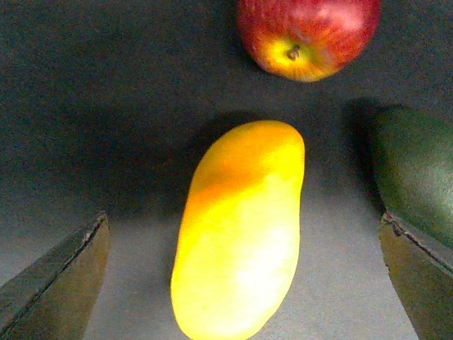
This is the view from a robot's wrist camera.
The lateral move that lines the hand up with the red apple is 4 cm to the right.
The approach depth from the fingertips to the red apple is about 8 cm.
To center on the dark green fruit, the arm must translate right.
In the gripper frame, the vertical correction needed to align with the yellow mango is 3 cm down.
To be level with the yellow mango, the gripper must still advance 3 cm.
